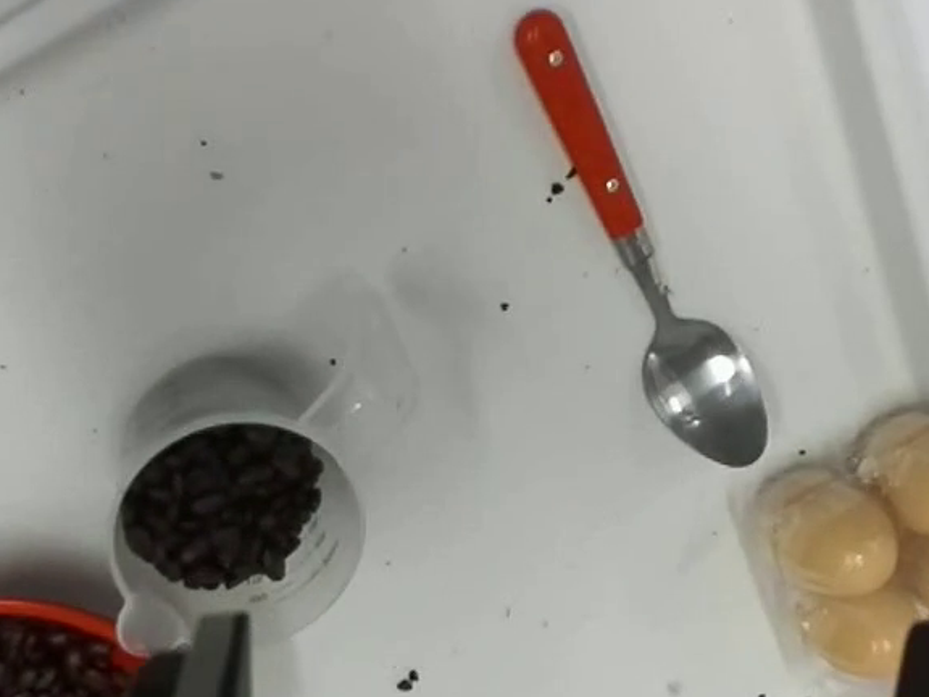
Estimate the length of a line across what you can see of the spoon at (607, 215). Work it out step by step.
Physical span ≈ 18.7 cm
Edge pixels: (516, 49), (744, 465)
Apparent span = √((744 − 516)² + (465 − 49)²) = 474 px
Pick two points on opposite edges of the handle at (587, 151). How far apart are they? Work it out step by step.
Physical span ≈ 8.8 cm
Edge pixels: (530, 13), (623, 237)
Apparent span = √((623 − 530)² + (237 − 13)²) = 243 px
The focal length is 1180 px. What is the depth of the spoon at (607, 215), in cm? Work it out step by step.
Distance = focal length × physical span ÷ apparent span = 1180 × 18.7 ÷ 474 = 46.6 cm
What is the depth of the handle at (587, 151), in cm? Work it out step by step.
Distance = focal length × physical span ÷ apparent span = 1180 × 8.8 ÷ 243 = 42.7 cm
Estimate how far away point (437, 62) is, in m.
0.414
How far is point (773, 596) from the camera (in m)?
0.529
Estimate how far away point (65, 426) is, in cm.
44.4
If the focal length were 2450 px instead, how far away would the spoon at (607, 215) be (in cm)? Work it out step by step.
Distance = focal length × physical span ÷ apparent span = 2450 × 18.7 ÷ 474 = 96.7 cm
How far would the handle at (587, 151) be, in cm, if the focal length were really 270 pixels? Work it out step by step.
Distance = focal length × physical span ÷ apparent span = 270 × 8.8 ÷ 243 = 9.8 cm
